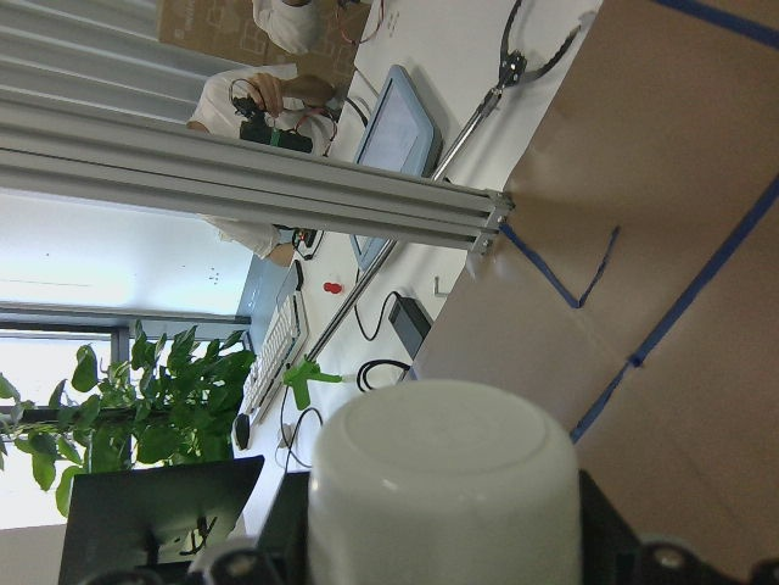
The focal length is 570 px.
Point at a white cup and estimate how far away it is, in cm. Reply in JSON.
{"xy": [444, 480], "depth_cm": 10.4}
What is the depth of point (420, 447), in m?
0.114
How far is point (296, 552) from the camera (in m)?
0.124
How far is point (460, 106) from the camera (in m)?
0.831
